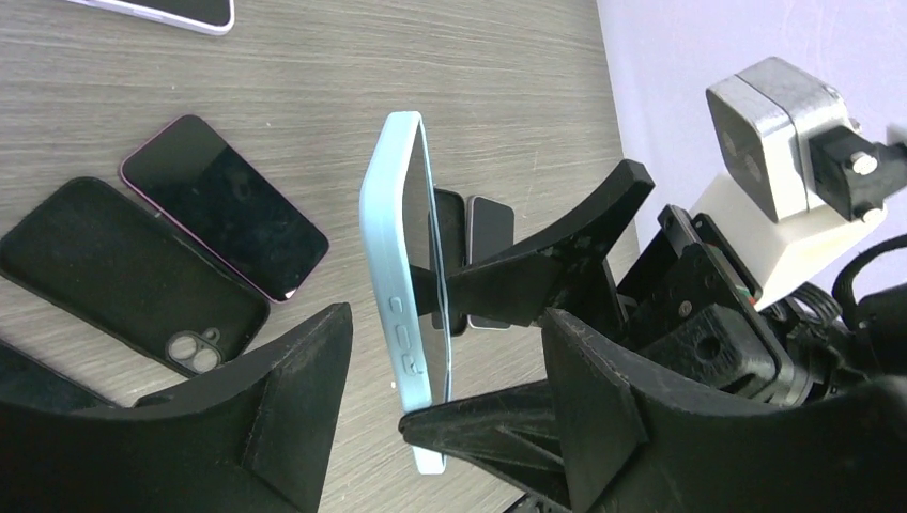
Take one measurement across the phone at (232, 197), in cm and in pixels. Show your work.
Actual size: about 6.8 cm
Endpoints: (198, 240), (255, 171)
Size in pixels = sqrt((255 - 198)^2 + (240 - 171)^2) = 89 px
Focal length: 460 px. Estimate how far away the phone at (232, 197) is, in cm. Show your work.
Distance from the camera = focal length * actual size / size in pixels = 460 * 6.8 / 89 = 35.1 cm
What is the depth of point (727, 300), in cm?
14.8
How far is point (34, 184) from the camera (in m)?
0.278
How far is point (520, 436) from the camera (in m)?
0.170
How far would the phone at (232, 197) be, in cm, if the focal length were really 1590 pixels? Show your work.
Distance from the camera = focal length * actual size / size in pixels = 1590 * 6.8 / 89 = 121.5 cm
